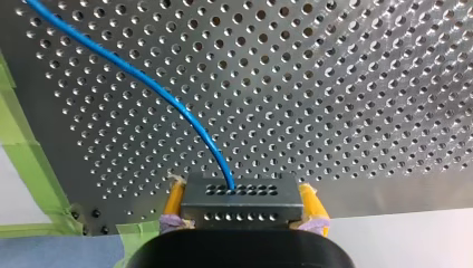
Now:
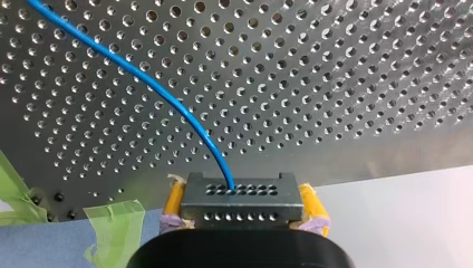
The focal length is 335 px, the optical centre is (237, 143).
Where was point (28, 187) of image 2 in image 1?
[69, 202]
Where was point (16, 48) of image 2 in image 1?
[80, 85]
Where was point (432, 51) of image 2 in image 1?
[441, 108]
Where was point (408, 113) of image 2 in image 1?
[418, 158]
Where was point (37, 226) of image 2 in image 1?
[69, 238]
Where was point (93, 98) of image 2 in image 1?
[140, 130]
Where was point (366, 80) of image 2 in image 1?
[382, 129]
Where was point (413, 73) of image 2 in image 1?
[424, 125]
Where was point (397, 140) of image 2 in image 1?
[408, 182]
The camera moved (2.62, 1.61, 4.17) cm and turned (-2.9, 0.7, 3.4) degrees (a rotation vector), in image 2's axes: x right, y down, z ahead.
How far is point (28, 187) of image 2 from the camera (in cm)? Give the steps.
Match in image 1: (69, 202)
Lens distortion: small
Without the rotation = (69, 202) rotated by (2.9, -0.7, -3.4) degrees = (69, 195)
Parallax in x = 69 − 28 = 41 px
Pixels from centre = 69 − 237 = -168 px
Depth = (focal length × move right − pixels from centre × move ahead) ÷ parallax = (335 × 2.62 − (-168) × 4.17) ÷ 41 = (877.7 − (-700.56)) ÷ 41 = 1578.26 ÷ 41 = 38.5 cm
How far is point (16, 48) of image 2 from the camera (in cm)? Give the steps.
Match in image 1: (80, 85)
Lens distortion: small
Without the rotation = (80, 85) rotated by (2.9, -0.7, -3.4) degrees = (70, 77)
Parallax in x = 70 − 16 = 54 px
Pixels from centre = 70 − 237 = -167 px
Depth = (focal length × move right − pixels from centre × move ahead) ÷ parallax = (335 × 2.62 − (-167) × 4.17) ÷ 54 = (877.7 − (-696.39)) ÷ 54 = 1574.09 ÷ 54 = 29.1 cm
